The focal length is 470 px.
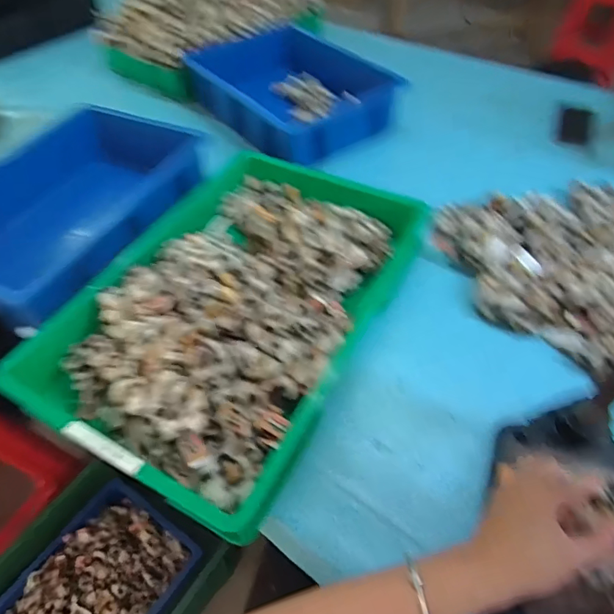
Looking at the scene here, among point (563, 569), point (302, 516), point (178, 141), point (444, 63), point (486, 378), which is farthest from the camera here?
point (444, 63)

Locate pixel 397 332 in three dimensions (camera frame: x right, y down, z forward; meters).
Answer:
(0.130, 0.036, 0.672)

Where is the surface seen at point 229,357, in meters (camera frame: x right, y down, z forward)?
(-0.094, 0.061, 0.566)

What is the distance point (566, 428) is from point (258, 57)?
3.438ft

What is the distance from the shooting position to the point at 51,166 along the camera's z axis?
2.708ft

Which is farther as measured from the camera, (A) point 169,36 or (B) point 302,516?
(A) point 169,36

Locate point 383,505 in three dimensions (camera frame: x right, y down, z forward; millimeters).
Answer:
(87, 225, 535)

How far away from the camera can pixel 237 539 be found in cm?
48.7

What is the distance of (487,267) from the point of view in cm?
71.2

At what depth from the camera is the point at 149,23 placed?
1070 millimetres

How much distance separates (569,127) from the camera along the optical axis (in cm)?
103.5

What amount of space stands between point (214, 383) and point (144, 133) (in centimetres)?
56.3

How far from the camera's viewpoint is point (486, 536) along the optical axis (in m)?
0.426

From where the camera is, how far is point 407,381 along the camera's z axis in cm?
63.2

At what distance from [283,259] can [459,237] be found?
11.16 inches

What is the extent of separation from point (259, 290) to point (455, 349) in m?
0.291

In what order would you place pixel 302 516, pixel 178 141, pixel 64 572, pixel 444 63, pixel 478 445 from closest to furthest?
1. pixel 302 516
2. pixel 478 445
3. pixel 178 141
4. pixel 64 572
5. pixel 444 63

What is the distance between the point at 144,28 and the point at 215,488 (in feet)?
3.524

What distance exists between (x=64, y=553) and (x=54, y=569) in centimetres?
3.5

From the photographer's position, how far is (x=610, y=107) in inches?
38.83

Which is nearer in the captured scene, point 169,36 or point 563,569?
point 563,569

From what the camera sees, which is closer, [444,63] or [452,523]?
[452,523]

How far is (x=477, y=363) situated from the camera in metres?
0.649
